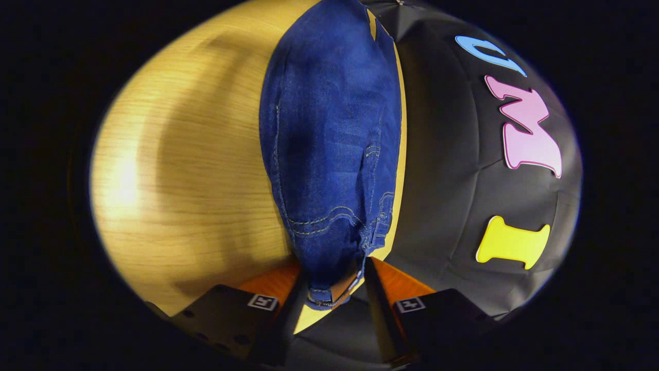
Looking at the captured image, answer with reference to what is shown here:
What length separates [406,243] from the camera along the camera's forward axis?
0.445 metres

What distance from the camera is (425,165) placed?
41.6cm

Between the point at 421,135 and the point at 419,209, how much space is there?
0.824ft

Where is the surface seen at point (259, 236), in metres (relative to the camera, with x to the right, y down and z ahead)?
(-0.046, 0.034, 0.096)

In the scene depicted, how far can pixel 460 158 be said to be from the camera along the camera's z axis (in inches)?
13.02

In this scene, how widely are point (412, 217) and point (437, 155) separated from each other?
22.0cm

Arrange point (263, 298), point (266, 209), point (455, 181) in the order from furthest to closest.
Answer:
point (455, 181) → point (266, 209) → point (263, 298)

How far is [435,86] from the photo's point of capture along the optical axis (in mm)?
351

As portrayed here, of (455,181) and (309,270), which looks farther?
(455,181)

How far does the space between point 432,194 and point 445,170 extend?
0.275 feet

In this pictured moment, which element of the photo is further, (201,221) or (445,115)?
(445,115)

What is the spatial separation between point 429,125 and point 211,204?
529mm

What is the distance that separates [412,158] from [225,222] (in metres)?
0.500

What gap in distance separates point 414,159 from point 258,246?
18.98 inches

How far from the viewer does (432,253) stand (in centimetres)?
37.8

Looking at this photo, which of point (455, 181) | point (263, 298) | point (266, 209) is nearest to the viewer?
point (263, 298)

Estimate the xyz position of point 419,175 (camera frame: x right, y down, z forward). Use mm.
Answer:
(261, -46, 432)

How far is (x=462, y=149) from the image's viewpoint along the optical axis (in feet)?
1.061

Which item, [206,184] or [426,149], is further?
[426,149]

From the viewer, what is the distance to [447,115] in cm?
34.3

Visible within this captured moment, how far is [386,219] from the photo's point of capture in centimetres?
27.5

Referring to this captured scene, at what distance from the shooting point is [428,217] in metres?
0.408

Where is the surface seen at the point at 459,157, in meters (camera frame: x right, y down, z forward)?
(0.343, -0.098, 0.333)
